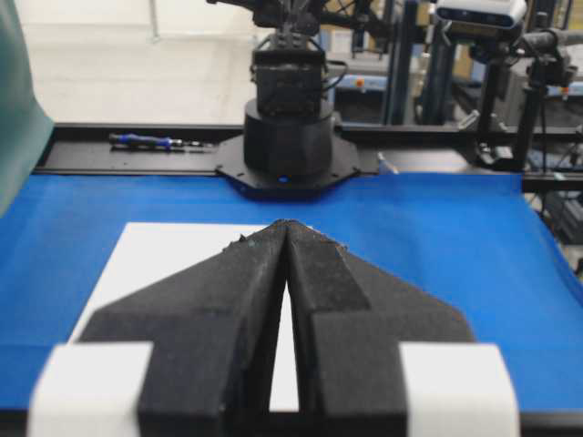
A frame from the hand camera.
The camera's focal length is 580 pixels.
Between the spot at pixel column 479, row 268 and the spot at pixel column 159, row 215, what's closest to the camera? -> the spot at pixel column 479, row 268
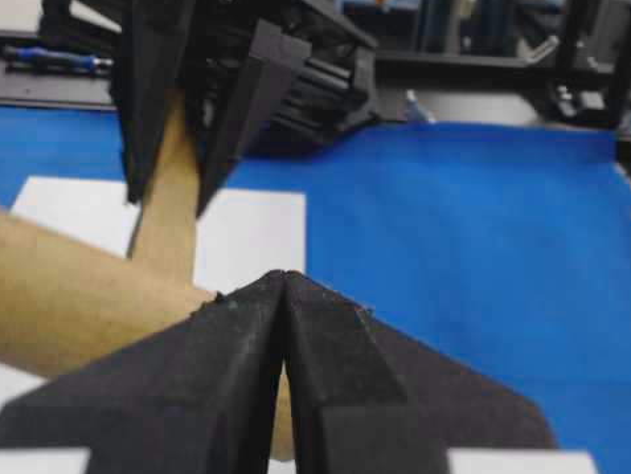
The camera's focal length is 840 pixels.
Between the spot at pixel column 360, row 162 and the spot at pixel column 377, row 400, what's closest to the camera? -> the spot at pixel column 377, row 400
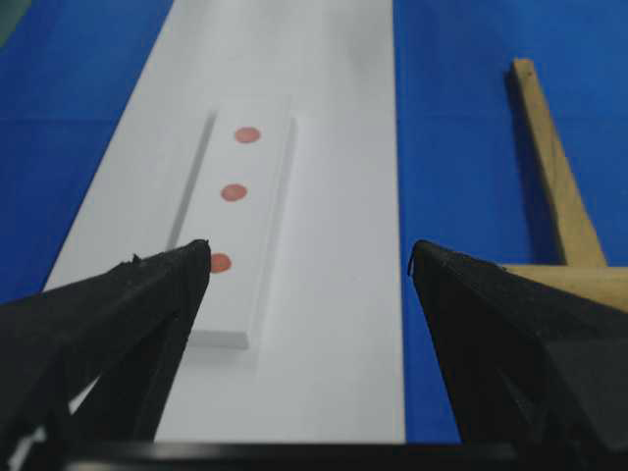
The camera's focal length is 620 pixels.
Between the spot at pixel column 135, row 405 and the spot at pixel column 522, row 360, what's closest to the camera? -> the spot at pixel column 522, row 360
